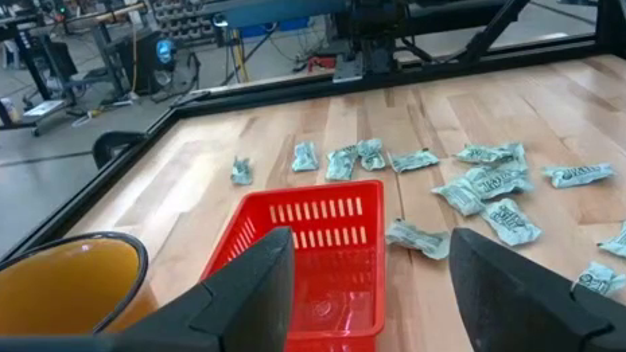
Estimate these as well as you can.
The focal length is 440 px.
Q1. What's the depth to point (471, 288)? In inches, please.
A1. ~3.6 inches

Q2. Could you estimate how far point (186, 261) is from the camera? In inches, please.
A2. ~12.2 inches

Q3. What's the camera's distance to point (244, 156)? In inches, please.
A3. ~16.5 inches

Q4. Point (409, 148) or point (446, 327): which one is nearer the camera?
A4. point (446, 327)

Q5. How far off is point (304, 227) from whoever took this picture? In inches, please.
A5. ~11.9 inches

